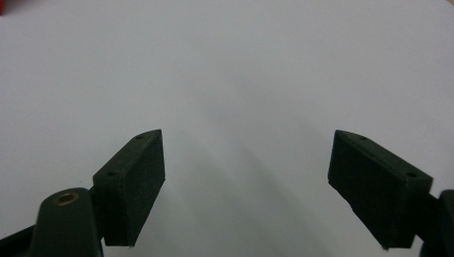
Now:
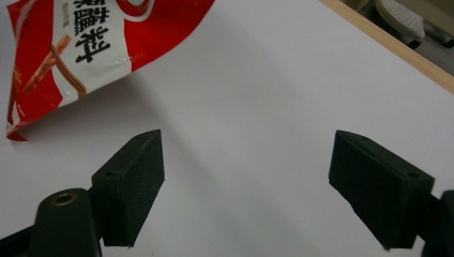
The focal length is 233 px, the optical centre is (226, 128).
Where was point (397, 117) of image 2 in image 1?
[423, 41]
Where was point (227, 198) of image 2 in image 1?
[226, 118]
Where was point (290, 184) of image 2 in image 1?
[305, 105]
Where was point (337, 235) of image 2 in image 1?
hidden
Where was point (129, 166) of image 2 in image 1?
on the gripper
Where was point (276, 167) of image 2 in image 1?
[287, 85]
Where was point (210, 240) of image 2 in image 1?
[205, 167]
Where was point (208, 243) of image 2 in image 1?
[202, 171]
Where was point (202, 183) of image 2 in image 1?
[193, 99]
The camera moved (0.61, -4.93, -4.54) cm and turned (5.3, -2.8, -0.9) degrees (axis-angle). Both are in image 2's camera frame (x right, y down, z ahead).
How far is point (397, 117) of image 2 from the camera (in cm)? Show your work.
Match in image 1: (423, 41)
Lens distortion: small
With the camera's turn undone = (423, 41) rotated by (-5.3, 2.8, 0.9) degrees = (438, 65)
Parallax in y = 65 - 117 = -52 px
Pixels from centre = 65 - 128 = -63 px
Depth = (focal length × move down - pixels from centre × move ahead) / parallax = (233 × (-4.93) - (-63) × (-4.54)) / (-52) = (-1148.69 - 286.02) / (-52) = -1434.71 / (-52) = 27.6 cm
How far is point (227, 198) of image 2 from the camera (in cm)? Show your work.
Match in image 1: (226, 118)
Lens distortion: small
With the camera's turn undone = (226, 118) rotated by (-5.3, 2.8, 0.9) degrees = (237, 140)
Parallax in y = 140 - 198 = -58 px
Pixels from centre = 140 - 128 = 12 px
Depth = (focal length × move down - pixels from centre × move ahead) / parallax = (233 × (-4.93) - 12 × (-4.54)) / (-58) = (-1148.69 - (-54.48)) / (-58) = -1094.21 / (-58) = 18.9 cm
